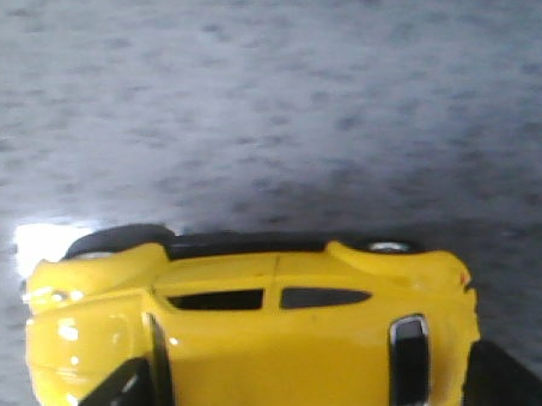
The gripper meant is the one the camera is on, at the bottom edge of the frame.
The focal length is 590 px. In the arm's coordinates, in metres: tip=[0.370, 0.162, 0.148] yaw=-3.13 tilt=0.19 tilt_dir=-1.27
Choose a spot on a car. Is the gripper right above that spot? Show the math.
Car: at (299, 350)
Going straight down, the gripper lands at: (320, 396)
Error right in the image ≈ -0.003 m
Error up in the image ≈ 0.012 m
Image right, in the arm's axes = (cos(yaw), sin(yaw)) = (cos(-3.13), sin(-3.13)) = (-1.000, -0.012)
Image up, in the arm's axes = (-sin(yaw), cos(yaw)) = (0.012, -1.000)
Move = error right × image right + error up × image up = -0.003 × (-1.000, -0.012) + 0.012 × (0.012, -1.000) = (0.003, -0.012) m
Goal = tip + move = (0.370, 0.162) + (0.003, -0.012) = (0.373, 0.150) m
Distance to move = √(0.003² + (-0.012)²) = 0.012 m
Lined up (within 0.02 m)? 0.012 < 0.02, so yes
